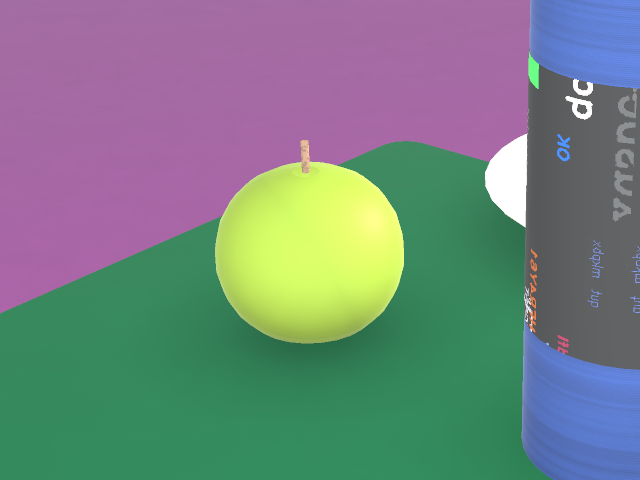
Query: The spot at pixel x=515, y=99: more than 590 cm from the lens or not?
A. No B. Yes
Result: A
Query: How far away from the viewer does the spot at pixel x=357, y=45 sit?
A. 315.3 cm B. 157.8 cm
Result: A
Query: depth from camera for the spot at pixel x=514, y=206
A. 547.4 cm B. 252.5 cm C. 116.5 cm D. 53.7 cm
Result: D
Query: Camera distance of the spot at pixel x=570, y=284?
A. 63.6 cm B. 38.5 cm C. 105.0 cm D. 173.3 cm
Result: B
